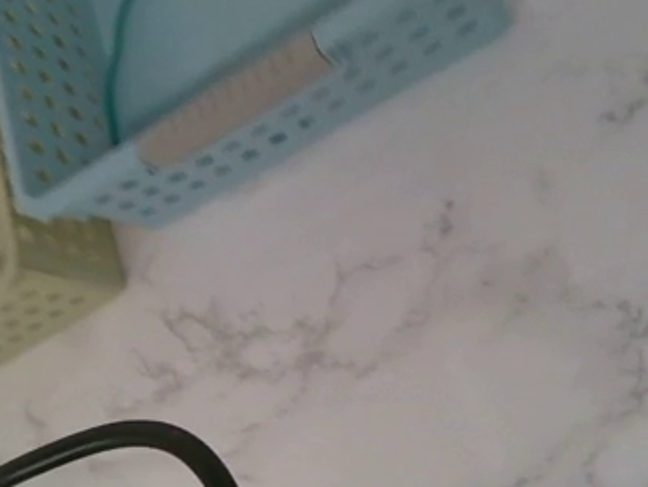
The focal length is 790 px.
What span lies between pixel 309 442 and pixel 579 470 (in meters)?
0.106

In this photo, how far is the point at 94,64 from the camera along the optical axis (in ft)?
1.342

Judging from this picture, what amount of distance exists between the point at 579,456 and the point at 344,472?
0.090 meters

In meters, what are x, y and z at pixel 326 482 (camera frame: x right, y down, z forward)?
(0.001, 0.098, 0.321)

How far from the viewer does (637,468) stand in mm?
274

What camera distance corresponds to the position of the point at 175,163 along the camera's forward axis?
321mm

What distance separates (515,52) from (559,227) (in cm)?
7.4

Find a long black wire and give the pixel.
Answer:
(88, 450)

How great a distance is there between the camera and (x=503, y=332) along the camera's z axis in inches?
11.91

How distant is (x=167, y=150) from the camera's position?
0.948 ft

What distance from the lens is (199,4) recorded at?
1.302 ft

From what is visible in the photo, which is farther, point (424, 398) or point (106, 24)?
point (106, 24)

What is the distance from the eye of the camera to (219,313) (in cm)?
36.0

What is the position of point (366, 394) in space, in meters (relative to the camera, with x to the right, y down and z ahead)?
(0.017, 0.061, 0.321)

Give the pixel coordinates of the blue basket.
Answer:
[305,106]

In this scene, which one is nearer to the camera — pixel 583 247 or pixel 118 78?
pixel 583 247

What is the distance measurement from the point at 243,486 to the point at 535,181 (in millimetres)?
175

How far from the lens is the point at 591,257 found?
295 millimetres

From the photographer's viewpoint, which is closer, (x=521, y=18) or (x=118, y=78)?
(x=521, y=18)
